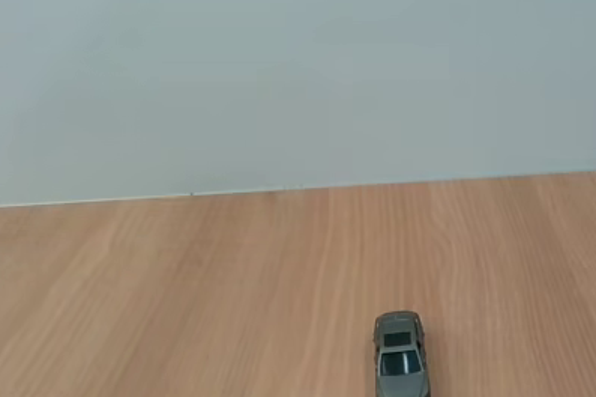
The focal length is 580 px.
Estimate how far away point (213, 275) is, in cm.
39.1
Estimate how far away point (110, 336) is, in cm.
35.1
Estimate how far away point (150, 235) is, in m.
0.44
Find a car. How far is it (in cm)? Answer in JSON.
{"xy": [398, 336], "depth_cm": 29.7}
